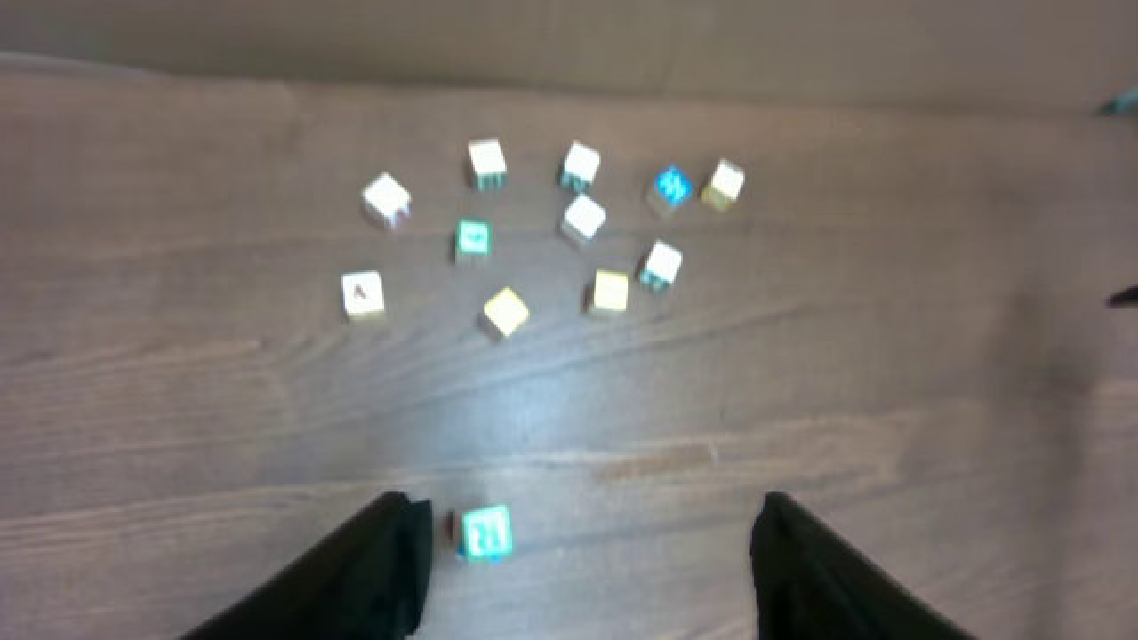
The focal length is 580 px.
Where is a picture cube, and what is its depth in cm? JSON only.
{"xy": [724, 185], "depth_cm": 60.1}
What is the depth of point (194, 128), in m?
0.518
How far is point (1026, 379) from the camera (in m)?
0.668
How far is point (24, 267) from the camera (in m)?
0.454
